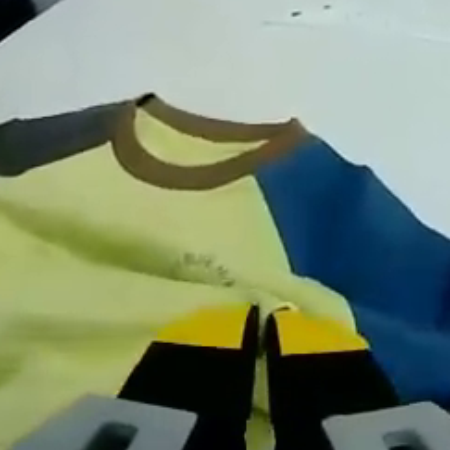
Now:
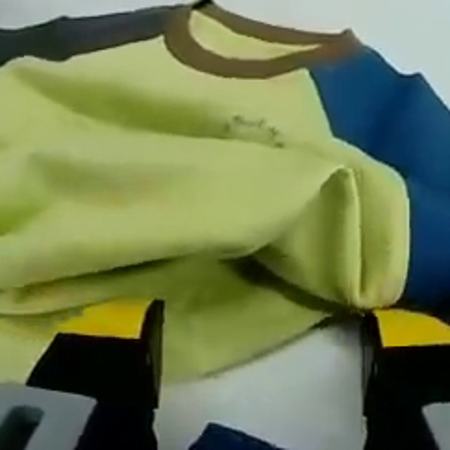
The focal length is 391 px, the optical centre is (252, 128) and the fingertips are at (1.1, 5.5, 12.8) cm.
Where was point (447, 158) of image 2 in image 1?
[397, 265]
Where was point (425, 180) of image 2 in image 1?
[372, 300]
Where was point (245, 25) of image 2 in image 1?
[190, 122]
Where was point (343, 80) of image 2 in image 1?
[290, 184]
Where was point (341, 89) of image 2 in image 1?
[289, 196]
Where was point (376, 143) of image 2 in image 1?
[326, 259]
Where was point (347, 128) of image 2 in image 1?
[296, 243]
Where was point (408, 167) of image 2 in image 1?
[355, 288]
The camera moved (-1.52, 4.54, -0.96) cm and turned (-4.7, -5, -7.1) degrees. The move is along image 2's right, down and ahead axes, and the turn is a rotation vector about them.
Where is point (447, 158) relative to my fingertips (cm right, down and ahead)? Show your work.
Match in image 1: (397, 265)
Lens distortion: too large to triangulate
Estimated depth ≈ 17.6 cm
Right of the camera ≈ 9.6 cm
Down from the camera ≈ 1.5 cm
Offset = (right, down, depth) − fingertips = (9.6, 1.5, 17.6) − (1.1, 5.5, 12.8) = (8.5, -4.0, 4.8) cm
Would closing now pinch that exact spot? no
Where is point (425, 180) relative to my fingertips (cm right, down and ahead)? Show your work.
Match in image 1: (372, 300)
Lens distortion: too large to triangulate
Estimated depth ≈ 16.9 cm
Right of the camera ≈ 8.0 cm
Down from the camera ≈ 2.4 cm
Offset = (right, down, depth) − fingertips = (8.0, 2.4, 16.9) − (1.1, 5.5, 12.8) = (6.9, -3.1, 4.1) cm
Would closing now pinch that exact spot? no
